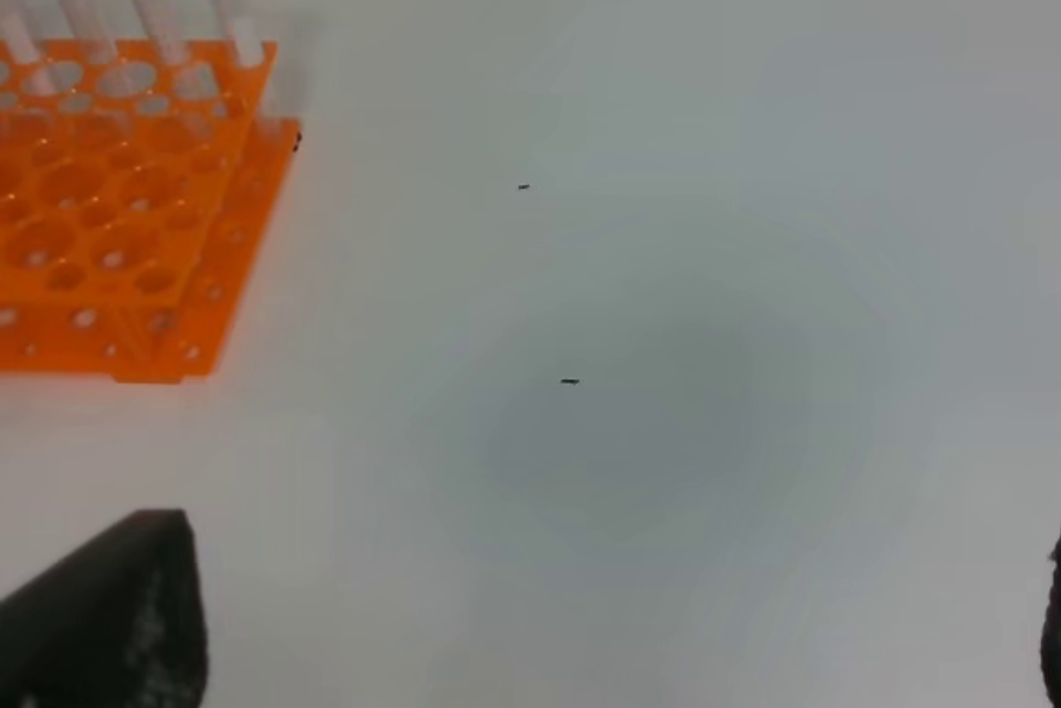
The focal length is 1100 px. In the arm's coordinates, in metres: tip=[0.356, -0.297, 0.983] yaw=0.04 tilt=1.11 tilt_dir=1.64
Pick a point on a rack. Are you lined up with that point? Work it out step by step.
Rack: pixel (110, 226)
Spot straight below the gripper: below the image
Offset right in the image: about -0.211 m
Offset up in the image: about 0.278 m
Image right, in the arm's axes = (cos(yaw), sin(yaw)) = (cos(0.04), sin(0.04)) = (0.999, 0.040)
Image up, in the arm's axes = (-sin(yaw), cos(yaw)) = (-0.040, 0.999)
Move = offset right * image right + offset up * image up = -0.211 * (0.999, 0.040) + 0.278 * (-0.040, 0.999) = (-0.222, 0.269) m
Target = tip + move = (0.356, -0.297) + (-0.222, 0.269) = (0.134, -0.028) m
Distance to move = sqrt((-0.222)^2 + 0.269^2) = 0.349 m
Lined up (within 0.02 m)? 0.349 >= 0.02, so no
